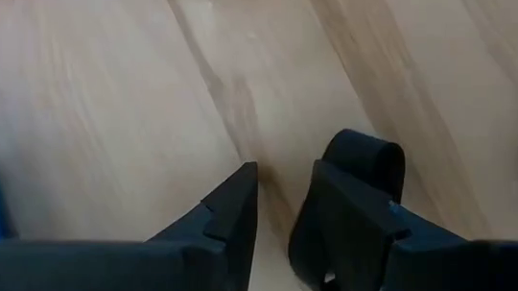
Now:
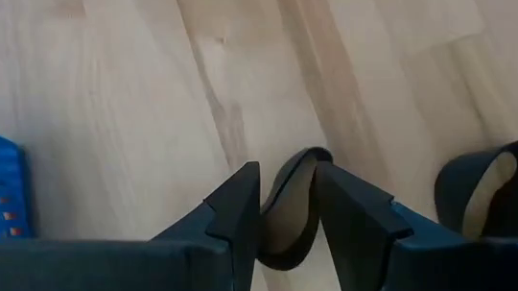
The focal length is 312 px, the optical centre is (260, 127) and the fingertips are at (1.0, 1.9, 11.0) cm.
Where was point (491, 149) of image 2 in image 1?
out of view
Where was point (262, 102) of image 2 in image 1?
[273, 65]
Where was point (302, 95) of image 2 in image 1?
[326, 49]
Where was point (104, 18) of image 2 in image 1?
out of view
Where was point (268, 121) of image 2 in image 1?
[283, 89]
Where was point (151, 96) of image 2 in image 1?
[128, 79]
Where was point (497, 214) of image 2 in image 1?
out of view
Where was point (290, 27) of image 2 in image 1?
out of view
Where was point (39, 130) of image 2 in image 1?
[3, 140]
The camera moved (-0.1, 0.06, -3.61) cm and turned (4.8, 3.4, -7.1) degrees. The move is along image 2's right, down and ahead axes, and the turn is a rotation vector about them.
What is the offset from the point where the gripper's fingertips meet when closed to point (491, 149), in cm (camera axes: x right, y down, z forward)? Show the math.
In image 1: out of view, so can't triangulate
Estimated depth ~ 13.8 cm
Right of the camera ~ 10.4 cm
Down from the camera ~ 1.0 cm
From the fingertips = (right, down, depth) - fingertips = (10.4, 1.0, 13.8) - (1.0, 1.9, 11.0) = (9.4, -0.9, 2.8) cm
Would the fingertips close on that exact spot? no
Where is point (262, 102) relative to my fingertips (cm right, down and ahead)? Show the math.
In image 1: (273, 65)
Lens distortion: small
With the camera's turn undone = (273, 65) rotated by (-4.8, -3.4, 7.1) degrees = (260, 93)
Shift in y = 93 - 102 = -9 px, too small to triangulate
Estimated depth ~ 15.1 cm
Right of the camera = (x - centre x) * depth / focal length = (262 - 260) * 15.1 / 312 = 0.1 cm
Down from the camera = (y - centre y) * depth / focal length = (102 - 127) * 15.1 / 312 = -1.2 cm
From the fingertips = (right, down, depth) - fingertips = (0.1, -1.2, 15.1) - (1.0, 1.9, 11.0) = (-0.9, -3.1, 4.1) cm
Would the fingertips close on that exact spot? no
